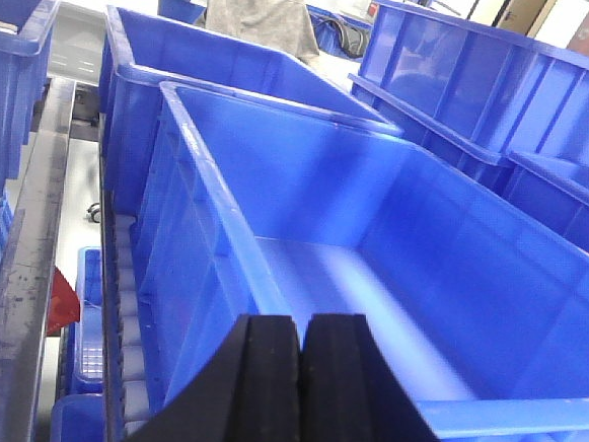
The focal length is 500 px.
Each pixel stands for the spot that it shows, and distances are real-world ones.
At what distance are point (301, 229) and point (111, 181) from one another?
237 mm

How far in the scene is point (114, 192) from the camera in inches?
22.74

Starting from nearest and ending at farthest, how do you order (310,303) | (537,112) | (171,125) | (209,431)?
(209,431)
(171,125)
(310,303)
(537,112)

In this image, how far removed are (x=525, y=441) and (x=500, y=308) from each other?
305 mm

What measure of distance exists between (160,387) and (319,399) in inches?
12.27

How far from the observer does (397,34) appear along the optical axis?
982 millimetres

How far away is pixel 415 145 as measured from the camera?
0.641 metres

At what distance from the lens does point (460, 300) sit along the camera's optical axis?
0.539m

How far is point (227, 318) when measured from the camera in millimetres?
260

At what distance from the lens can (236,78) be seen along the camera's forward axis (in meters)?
1.022

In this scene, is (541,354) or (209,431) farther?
(541,354)

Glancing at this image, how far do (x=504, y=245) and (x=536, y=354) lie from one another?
0.106 metres

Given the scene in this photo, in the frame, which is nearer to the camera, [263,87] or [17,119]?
[17,119]

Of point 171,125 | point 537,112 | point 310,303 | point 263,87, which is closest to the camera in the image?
point 171,125

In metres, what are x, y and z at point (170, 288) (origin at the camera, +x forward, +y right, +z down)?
(0.381, -0.093, 0.051)

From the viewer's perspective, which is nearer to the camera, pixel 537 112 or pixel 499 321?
pixel 499 321

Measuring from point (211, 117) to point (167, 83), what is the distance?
2.21 inches

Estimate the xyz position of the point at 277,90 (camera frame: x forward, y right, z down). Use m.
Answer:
(1.021, -0.035, -0.268)

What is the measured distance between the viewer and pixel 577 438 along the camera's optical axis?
8.41 inches

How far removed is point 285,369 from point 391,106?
3.069 feet

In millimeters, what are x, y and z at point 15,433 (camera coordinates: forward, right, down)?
(301, -164, 125)

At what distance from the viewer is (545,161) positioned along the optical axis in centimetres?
76.3

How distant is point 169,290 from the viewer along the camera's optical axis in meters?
0.384
